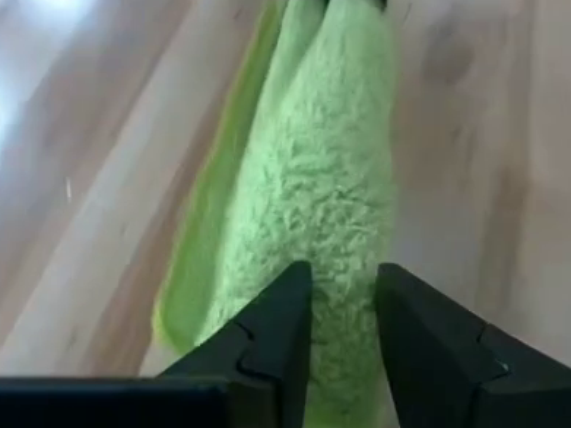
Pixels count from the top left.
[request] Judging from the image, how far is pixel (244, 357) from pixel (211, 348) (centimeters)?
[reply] 0.6
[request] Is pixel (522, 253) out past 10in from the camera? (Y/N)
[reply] N.
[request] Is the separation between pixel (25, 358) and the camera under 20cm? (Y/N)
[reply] Y.
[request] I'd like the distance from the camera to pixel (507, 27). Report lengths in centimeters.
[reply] 17.8
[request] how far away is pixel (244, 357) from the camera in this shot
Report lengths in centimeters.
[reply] 6.4
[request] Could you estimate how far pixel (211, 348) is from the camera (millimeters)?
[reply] 67
